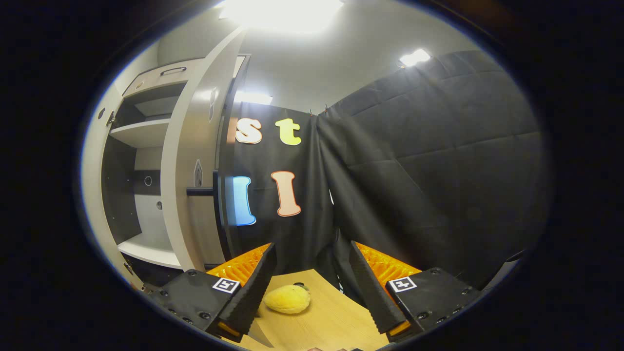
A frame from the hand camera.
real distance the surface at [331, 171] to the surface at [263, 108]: 78.1 centimetres.
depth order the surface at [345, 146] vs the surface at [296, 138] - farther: The surface at [296, 138].
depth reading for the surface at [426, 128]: 50.2 centimetres.
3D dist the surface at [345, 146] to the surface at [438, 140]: 57.9 centimetres.
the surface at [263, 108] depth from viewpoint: 107.9 centimetres.
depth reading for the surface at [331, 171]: 103.0 centimetres.
